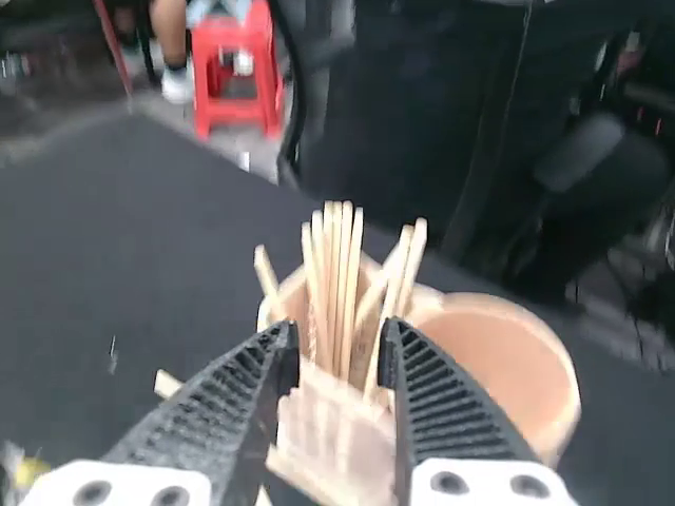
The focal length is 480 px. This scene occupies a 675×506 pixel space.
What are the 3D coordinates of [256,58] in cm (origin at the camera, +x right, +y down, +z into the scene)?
(-23.0, -57.8, 148.2)

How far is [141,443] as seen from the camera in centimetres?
8.3

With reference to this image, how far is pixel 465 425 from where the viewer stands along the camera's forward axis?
0.291ft

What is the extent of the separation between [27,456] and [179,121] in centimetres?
151.1

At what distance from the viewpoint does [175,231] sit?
0.475 m

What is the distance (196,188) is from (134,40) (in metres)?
1.510

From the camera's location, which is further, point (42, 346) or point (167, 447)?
point (42, 346)

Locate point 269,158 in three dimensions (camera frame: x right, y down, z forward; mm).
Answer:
(-204, -287, 1571)

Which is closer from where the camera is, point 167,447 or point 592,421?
point 167,447

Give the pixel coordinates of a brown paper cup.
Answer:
(507, 357)

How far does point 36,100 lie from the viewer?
1745mm

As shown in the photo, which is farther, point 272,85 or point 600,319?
point 272,85

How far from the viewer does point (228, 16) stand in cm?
149.1

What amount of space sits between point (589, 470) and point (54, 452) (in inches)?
14.84

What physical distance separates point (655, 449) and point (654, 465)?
12 mm

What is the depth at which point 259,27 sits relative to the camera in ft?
4.753

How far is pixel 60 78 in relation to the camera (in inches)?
72.31

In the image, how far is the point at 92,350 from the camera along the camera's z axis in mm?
392
